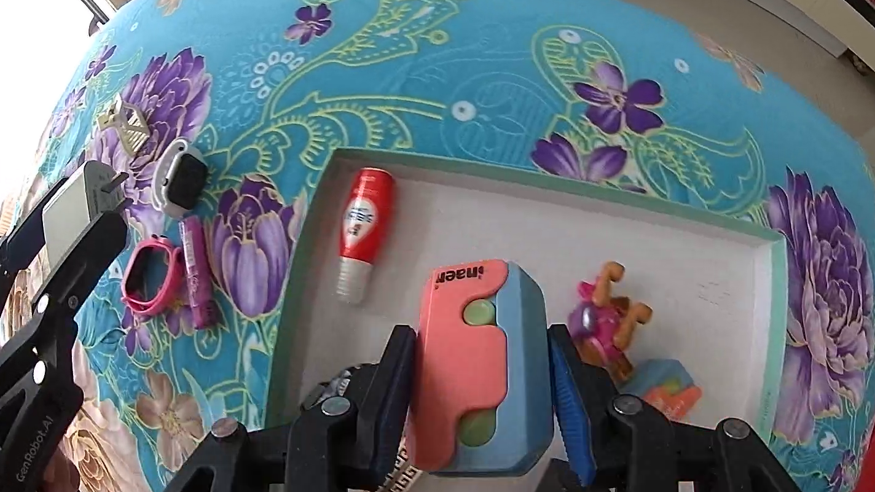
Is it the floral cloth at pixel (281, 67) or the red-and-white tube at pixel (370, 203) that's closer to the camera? The red-and-white tube.
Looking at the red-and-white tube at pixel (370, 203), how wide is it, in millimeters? 24 mm.
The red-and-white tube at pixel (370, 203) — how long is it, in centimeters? 7.4 cm.
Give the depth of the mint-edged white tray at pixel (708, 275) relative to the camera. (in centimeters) 20.8 cm.
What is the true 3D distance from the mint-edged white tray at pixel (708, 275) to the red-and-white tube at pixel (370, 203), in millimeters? 211 mm.
